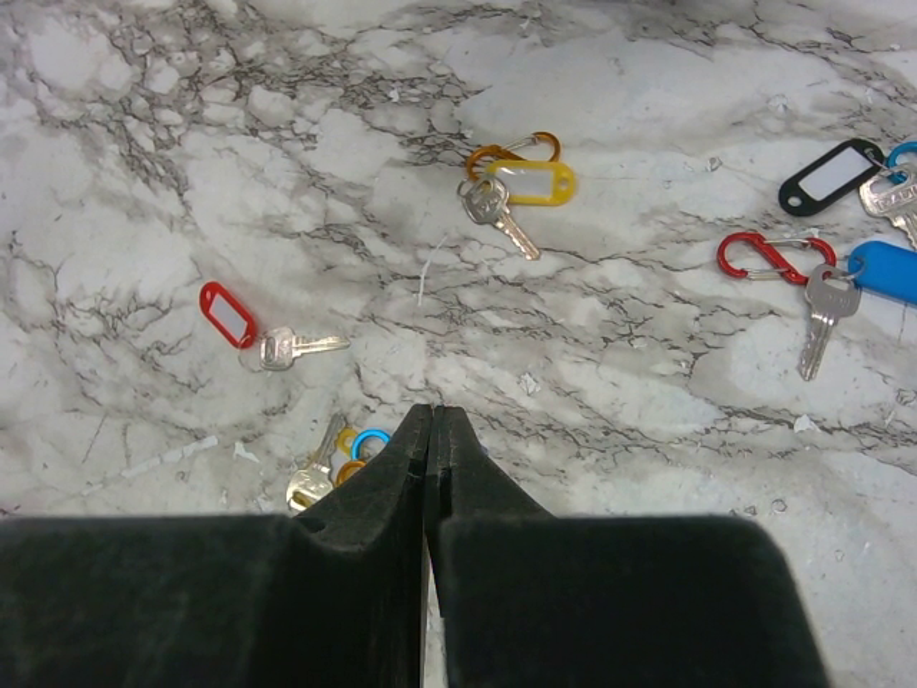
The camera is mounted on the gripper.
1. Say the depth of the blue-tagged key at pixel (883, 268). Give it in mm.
It's 247 millimeters away.
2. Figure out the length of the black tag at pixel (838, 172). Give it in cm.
My estimate is 5.1 centimeters.
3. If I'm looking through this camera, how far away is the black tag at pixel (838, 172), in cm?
Depth: 26.4 centimeters.
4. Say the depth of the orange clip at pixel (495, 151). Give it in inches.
That's 12.2 inches.
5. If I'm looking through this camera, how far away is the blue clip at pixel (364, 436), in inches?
11.2 inches or so.
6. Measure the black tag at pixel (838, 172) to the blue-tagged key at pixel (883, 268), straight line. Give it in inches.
That's roughly 2.0 inches.
